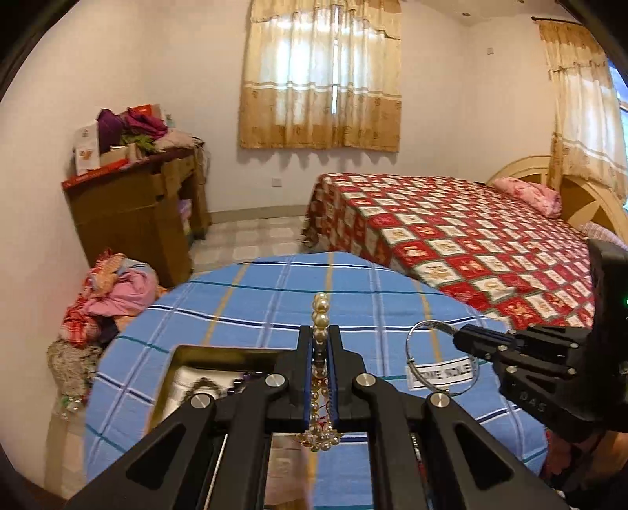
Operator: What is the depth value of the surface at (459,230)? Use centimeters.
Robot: 66.2
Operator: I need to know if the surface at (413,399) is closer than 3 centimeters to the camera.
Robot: No.
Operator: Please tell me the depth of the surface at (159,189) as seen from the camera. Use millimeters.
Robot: 891
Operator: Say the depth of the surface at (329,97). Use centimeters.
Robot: 170.3
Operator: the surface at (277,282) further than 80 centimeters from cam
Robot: No.
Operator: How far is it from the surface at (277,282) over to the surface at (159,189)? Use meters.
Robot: 0.903
